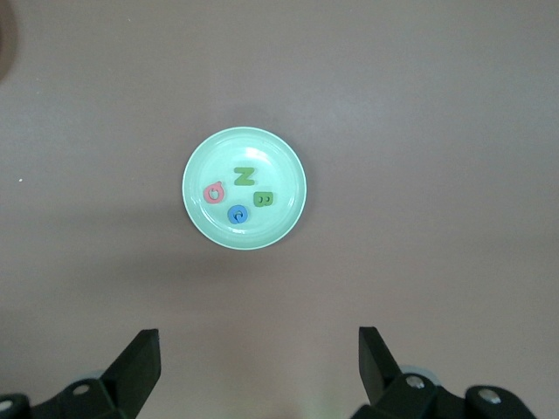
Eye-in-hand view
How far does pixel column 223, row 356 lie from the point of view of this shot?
About 613 mm from the camera.

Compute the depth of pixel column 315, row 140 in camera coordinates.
The camera is 560 mm from pixel column 315, row 140.

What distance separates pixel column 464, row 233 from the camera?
Approximately 597 mm.

